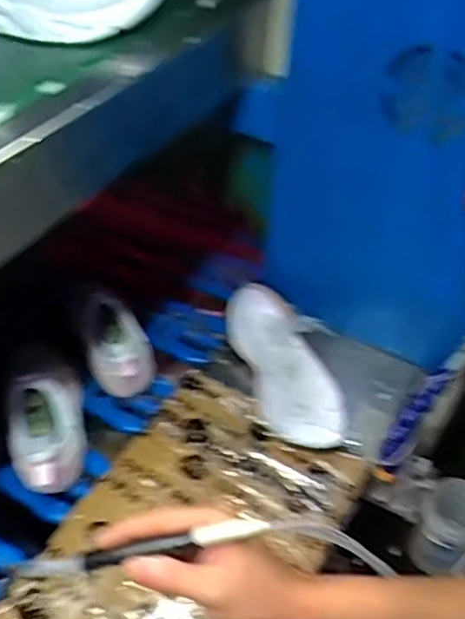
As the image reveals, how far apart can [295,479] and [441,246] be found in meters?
0.332

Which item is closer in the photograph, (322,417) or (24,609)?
(24,609)

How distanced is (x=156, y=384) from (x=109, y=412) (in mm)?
74

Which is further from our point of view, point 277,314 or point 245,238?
point 245,238

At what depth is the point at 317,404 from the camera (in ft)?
2.355

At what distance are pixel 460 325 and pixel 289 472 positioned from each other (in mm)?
357

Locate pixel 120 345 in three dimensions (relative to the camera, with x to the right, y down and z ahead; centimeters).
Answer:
(-13.7, 4.5, 74.3)

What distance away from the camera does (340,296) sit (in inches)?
36.77

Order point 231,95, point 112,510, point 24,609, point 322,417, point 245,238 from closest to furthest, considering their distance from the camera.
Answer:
point 24,609 → point 112,510 → point 322,417 → point 231,95 → point 245,238

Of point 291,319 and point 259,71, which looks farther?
point 291,319

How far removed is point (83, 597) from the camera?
0.555 metres

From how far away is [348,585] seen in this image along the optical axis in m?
0.422

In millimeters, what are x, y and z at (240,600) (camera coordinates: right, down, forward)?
(5, 193, 396)

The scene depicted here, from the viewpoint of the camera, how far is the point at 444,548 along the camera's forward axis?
71.4cm

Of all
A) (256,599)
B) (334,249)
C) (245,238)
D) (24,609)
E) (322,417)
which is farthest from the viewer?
(245,238)

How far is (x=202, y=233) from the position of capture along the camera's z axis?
1.023m

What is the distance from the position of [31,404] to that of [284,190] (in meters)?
0.424

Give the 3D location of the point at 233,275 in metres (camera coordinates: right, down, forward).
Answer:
(0.001, -0.053, 0.987)

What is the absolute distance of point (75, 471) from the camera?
0.670 metres

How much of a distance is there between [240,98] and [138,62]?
0.768 ft

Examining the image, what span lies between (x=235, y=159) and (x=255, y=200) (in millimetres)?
67

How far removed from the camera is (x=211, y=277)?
3.214ft

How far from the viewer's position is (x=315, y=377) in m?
0.749
